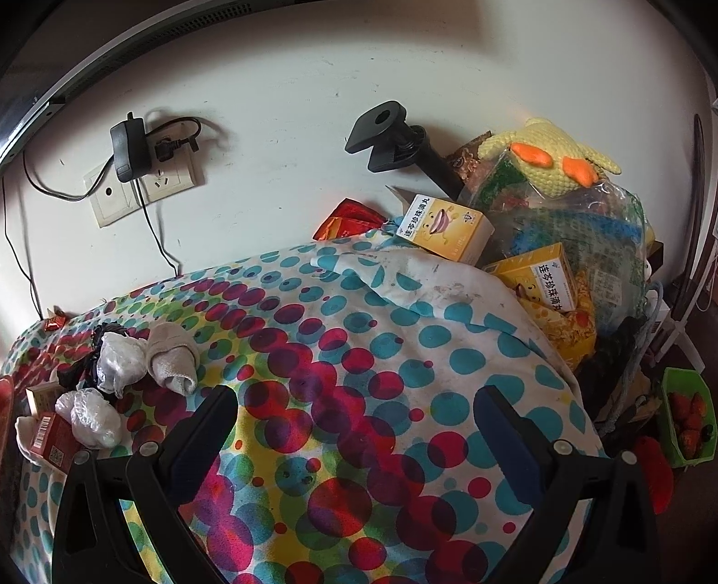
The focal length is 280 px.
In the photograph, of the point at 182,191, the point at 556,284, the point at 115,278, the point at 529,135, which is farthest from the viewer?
the point at 115,278

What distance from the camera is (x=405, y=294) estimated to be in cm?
23.8

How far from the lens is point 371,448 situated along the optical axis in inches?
5.57

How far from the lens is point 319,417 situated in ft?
0.532

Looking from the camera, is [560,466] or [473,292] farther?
[473,292]

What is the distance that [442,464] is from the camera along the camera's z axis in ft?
0.420

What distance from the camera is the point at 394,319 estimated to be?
231 millimetres

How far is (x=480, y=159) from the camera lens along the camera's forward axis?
30.6 centimetres

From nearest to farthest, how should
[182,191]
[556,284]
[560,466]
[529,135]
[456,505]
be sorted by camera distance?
1. [560,466]
2. [456,505]
3. [556,284]
4. [529,135]
5. [182,191]

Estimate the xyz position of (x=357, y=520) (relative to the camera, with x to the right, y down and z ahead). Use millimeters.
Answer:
(0, 113, 106)

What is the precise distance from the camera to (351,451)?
14.1cm

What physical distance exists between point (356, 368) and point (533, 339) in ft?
0.418

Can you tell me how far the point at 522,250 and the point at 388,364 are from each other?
0.596 ft

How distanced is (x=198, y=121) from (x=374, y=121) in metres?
0.207

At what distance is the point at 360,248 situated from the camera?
34.4cm

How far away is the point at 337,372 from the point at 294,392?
34 millimetres

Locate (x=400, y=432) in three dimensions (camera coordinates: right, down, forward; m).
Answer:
(0.024, 0.081, 0.149)

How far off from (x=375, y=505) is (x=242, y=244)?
13.35 inches

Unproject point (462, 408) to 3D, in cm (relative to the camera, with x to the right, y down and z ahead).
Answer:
(6.4, 7.0, 15.4)

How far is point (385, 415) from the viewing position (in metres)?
0.159

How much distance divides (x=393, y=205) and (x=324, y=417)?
30.0cm

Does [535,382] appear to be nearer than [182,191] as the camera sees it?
Yes
